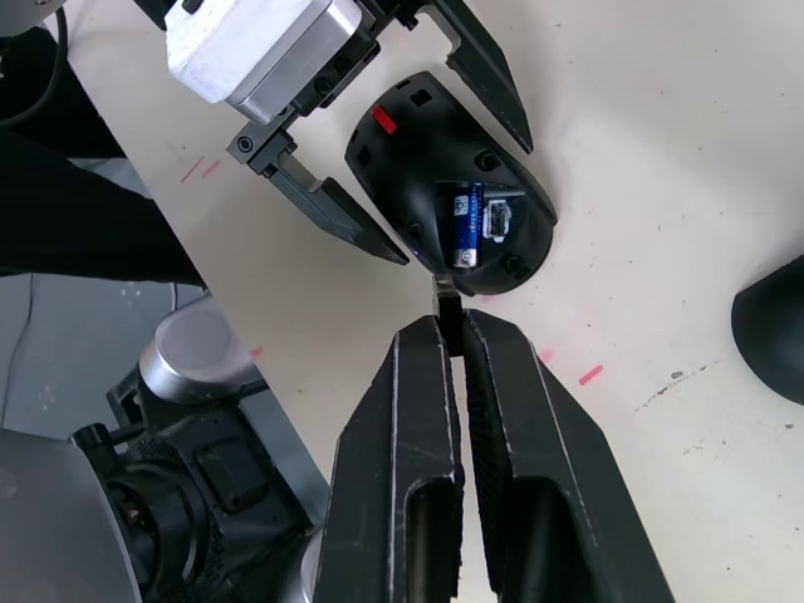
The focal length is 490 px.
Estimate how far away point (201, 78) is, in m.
0.111
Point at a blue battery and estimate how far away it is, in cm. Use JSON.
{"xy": [467, 207], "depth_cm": 19.2}
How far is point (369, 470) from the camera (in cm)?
6.1
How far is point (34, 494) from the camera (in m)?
0.250
